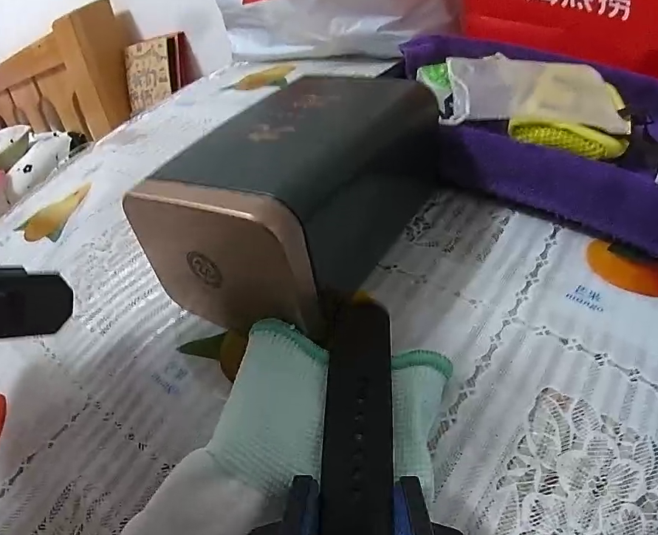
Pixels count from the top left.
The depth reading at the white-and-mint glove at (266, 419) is 127 mm.
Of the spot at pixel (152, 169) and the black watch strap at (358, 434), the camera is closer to the black watch strap at (358, 434).
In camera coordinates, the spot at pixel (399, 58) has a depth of 430 mm.
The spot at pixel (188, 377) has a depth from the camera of 165 mm.
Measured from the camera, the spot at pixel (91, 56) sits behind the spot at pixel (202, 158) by 599 mm.
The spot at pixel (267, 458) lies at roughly 118 mm from the camera.
